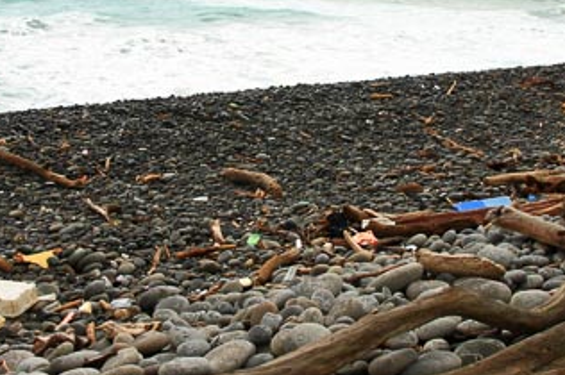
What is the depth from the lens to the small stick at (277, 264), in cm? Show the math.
Opposite edges: (253, 282), (300, 247)
True size across the view ~ 32.4 cm
Apparent size = sqrt((300 - 253)**2 + (282 - 247)**2) = 59 px
Focal length ~ 710 px
Depth = focal length * true size / apparent size = 710 * 32.4 / 59 = 389.9 cm
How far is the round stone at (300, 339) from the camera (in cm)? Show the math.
Opposite edges: (270, 351), (329, 328)
True size across the view ~ 21.5 cm
Apparent size = sqrt((329 - 270)**2 + (351 - 328)**2) = 63 px
Depth = focal length * true size / apparent size = 710 * 21.5 / 63 = 242.3 cm
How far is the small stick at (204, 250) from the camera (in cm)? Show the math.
Opposite edges: (173, 255), (235, 246)
True size across the view ~ 38.3 cm
Apparent size = sqrt((235 - 173)**2 + (255 - 246)**2) = 63 px
Depth = focal length * true size / apparent size = 710 * 38.3 / 63 = 431.6 cm
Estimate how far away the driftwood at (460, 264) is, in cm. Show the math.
Opposite edges: (416, 260), (505, 271)
True size across the view ~ 37.0 cm
Apparent size = sqrt((505 - 416)**2 + (271 - 260)**2) = 90 px
Depth = focal length * true size / apparent size = 710 * 37.0 / 90 = 291.9 cm
